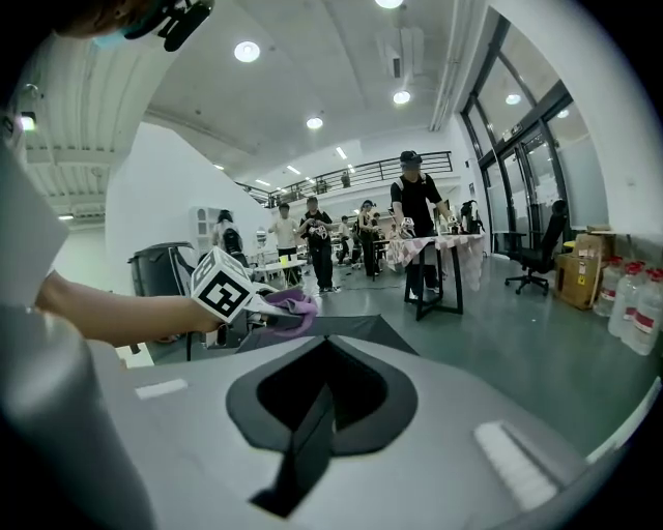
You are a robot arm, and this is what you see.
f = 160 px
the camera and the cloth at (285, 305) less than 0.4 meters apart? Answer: Yes
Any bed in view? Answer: No
